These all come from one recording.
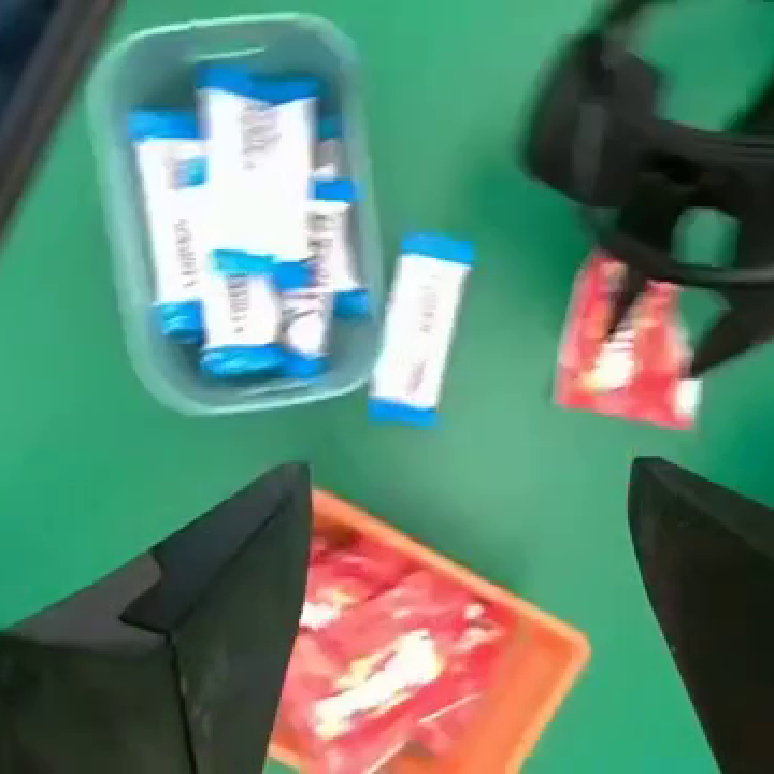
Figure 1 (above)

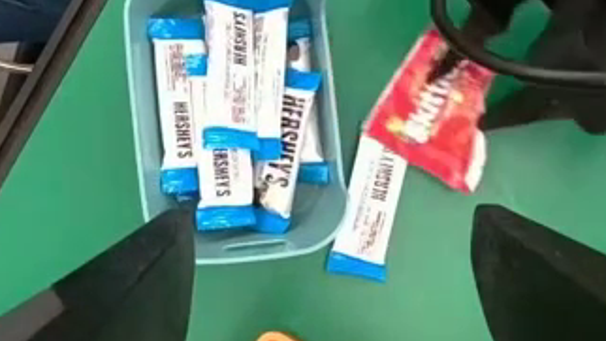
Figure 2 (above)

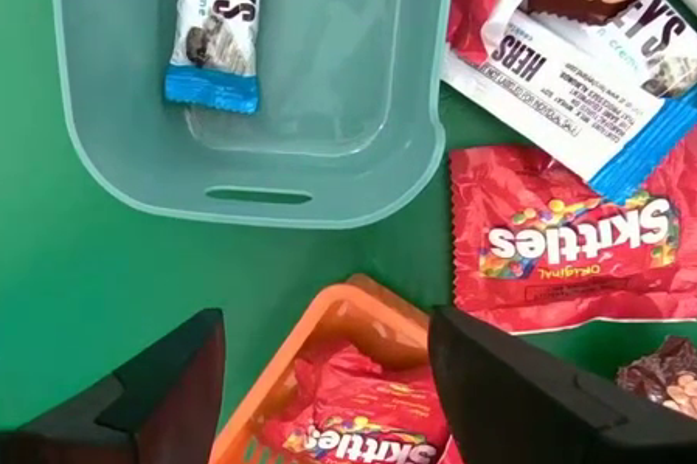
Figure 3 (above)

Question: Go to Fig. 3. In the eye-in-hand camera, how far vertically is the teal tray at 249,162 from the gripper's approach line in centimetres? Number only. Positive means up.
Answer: 2.3

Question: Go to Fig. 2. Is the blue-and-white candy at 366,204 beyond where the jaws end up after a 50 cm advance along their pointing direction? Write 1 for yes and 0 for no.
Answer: 0

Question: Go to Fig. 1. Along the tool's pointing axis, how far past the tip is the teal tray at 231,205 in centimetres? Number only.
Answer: 21.9

